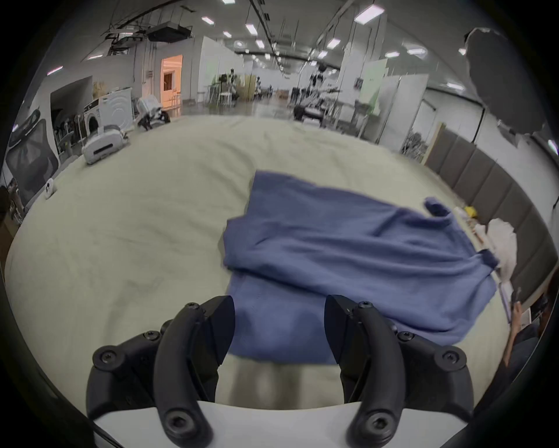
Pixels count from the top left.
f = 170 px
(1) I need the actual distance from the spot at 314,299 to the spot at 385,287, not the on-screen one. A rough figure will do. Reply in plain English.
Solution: The actual distance between the spot at 314,299 and the spot at 385,287 is close to 9cm.
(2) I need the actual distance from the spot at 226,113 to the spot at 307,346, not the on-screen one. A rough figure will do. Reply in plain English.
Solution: The actual distance between the spot at 226,113 and the spot at 307,346 is close to 463cm.
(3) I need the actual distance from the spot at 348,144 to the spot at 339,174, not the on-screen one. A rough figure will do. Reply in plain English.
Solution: The actual distance between the spot at 348,144 and the spot at 339,174 is close to 36cm.
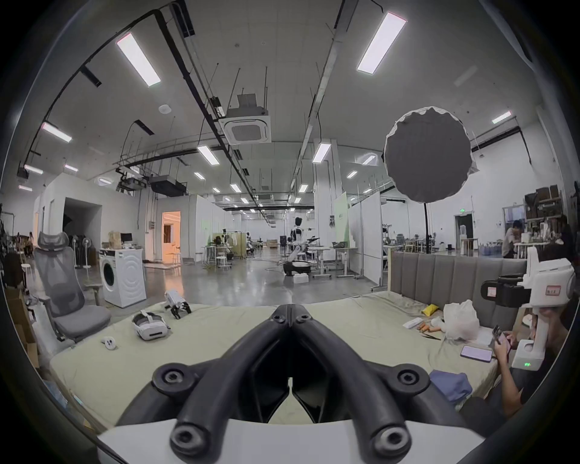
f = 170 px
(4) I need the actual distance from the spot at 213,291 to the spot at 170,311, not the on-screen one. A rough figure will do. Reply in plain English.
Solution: The actual distance between the spot at 213,291 and the spot at 170,311 is close to 235cm.
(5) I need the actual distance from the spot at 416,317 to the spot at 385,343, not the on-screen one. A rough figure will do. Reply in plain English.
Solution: The actual distance between the spot at 416,317 and the spot at 385,343 is close to 34cm.
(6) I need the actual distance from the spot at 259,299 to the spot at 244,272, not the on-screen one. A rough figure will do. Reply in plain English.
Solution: The actual distance between the spot at 259,299 and the spot at 244,272 is close to 247cm.
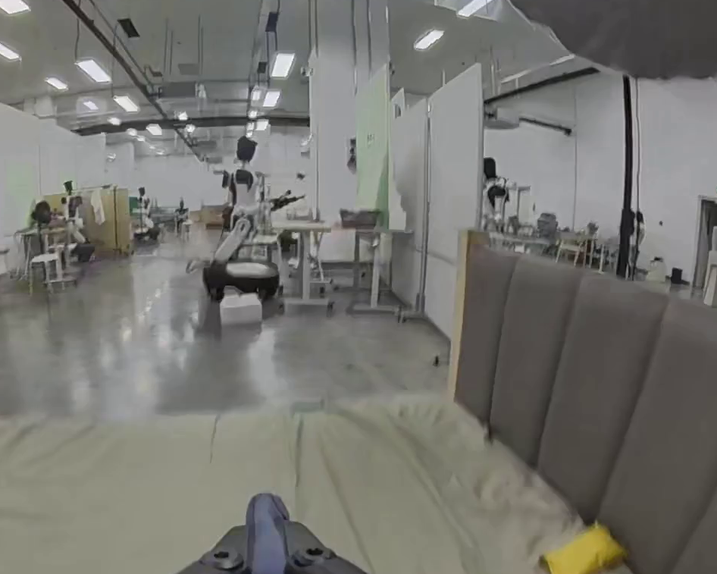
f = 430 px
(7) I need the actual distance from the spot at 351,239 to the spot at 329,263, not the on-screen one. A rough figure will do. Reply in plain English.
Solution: The actual distance between the spot at 351,239 and the spot at 329,263 is close to 49cm.
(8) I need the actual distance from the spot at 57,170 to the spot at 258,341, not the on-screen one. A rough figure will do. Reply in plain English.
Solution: The actual distance between the spot at 57,170 and the spot at 258,341 is close to 572cm.
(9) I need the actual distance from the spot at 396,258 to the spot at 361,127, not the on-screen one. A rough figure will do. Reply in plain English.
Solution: The actual distance between the spot at 396,258 and the spot at 361,127 is close to 141cm.
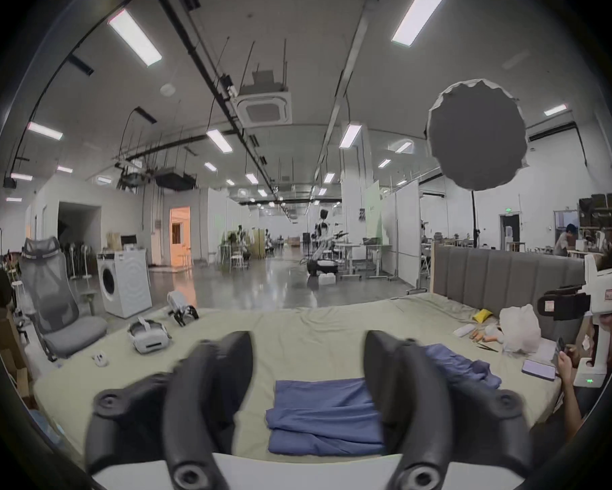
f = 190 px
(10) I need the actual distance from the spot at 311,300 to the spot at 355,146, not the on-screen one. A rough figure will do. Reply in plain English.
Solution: The actual distance between the spot at 311,300 and the spot at 355,146 is close to 589cm.
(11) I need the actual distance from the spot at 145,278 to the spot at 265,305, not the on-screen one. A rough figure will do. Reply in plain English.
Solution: The actual distance between the spot at 145,278 and the spot at 265,305 is close to 182cm.
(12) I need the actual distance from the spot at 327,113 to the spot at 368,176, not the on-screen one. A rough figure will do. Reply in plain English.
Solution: The actual distance between the spot at 327,113 and the spot at 368,176 is close to 261cm.
